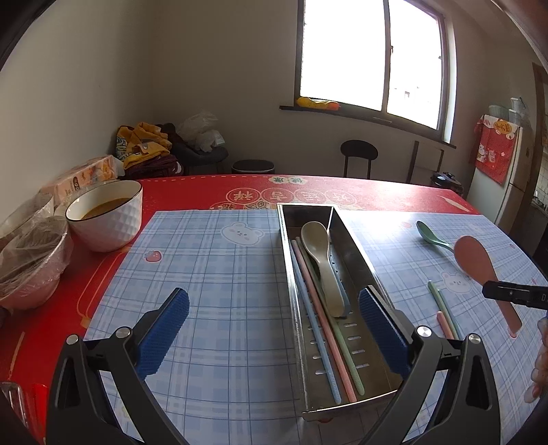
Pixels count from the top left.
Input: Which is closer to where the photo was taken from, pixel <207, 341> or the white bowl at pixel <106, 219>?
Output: pixel <207, 341>
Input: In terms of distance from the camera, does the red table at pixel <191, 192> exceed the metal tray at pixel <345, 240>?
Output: yes
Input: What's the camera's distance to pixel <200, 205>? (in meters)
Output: 0.394 meters
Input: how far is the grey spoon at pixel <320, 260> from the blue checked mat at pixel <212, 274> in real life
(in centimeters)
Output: 12.9 centimeters
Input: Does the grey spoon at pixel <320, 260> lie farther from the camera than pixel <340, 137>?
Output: no
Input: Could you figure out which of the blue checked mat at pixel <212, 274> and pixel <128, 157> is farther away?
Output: pixel <128, 157>
